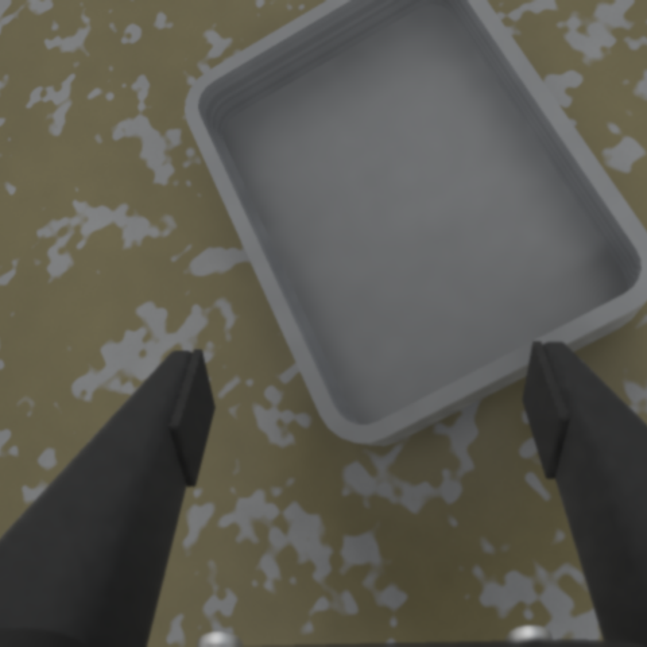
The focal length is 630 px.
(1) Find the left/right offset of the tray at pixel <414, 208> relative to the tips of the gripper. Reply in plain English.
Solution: Roughly 1.4 centimeters to the right for the tray.
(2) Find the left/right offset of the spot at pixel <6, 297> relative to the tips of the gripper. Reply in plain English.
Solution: Roughly 11.3 centimeters to the left for the spot at pixel <6, 297>.
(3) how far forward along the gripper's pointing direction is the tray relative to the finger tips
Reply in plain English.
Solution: 5.5 centimeters in the pointing direction.
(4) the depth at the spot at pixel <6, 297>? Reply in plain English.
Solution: Roughly 19.8 centimeters.
